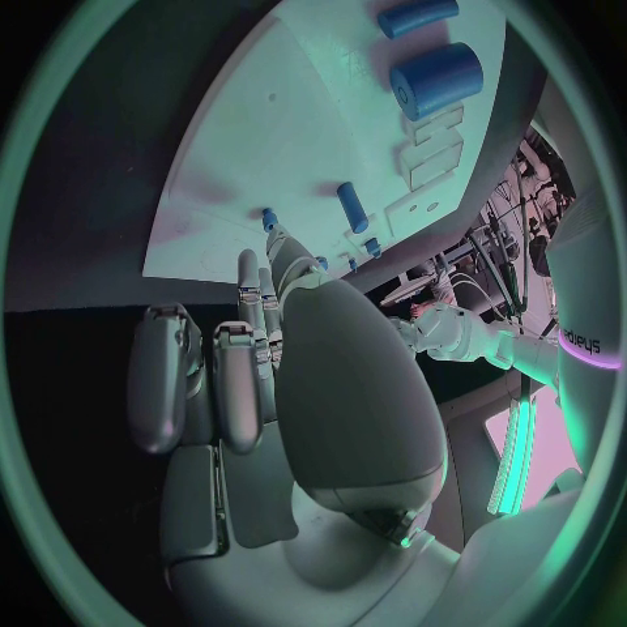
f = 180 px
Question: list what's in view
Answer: A grey robot hand, a pale board, several blue cylinders, some pale blocks, a second robot hand and arm, and a glowing green strip.

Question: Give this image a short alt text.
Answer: Robot hand over a board with blue cylinders

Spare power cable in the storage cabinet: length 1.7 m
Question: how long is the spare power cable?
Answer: 1.7 m

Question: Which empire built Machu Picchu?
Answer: The Inca Empire

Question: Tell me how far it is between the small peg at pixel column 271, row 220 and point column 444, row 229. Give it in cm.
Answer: 47.5 centimetres

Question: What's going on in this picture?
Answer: A robot hand reaches a finger toward a small blue peg on a pale board, with another robotic arm off to the right.

